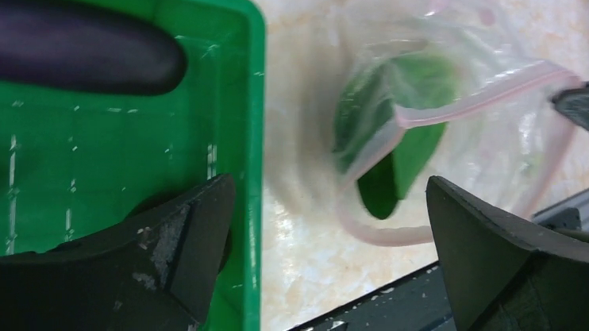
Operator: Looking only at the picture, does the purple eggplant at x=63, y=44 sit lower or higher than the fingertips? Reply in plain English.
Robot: In the picture, the purple eggplant at x=63, y=44 appears higher than the fingertips.
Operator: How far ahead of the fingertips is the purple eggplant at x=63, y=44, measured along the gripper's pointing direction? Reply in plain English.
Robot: Moving straight along its axis, the tool tip reaches the level of the purple eggplant at x=63, y=44 after 0.072 meters.
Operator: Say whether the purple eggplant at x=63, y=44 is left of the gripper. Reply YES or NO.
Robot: YES
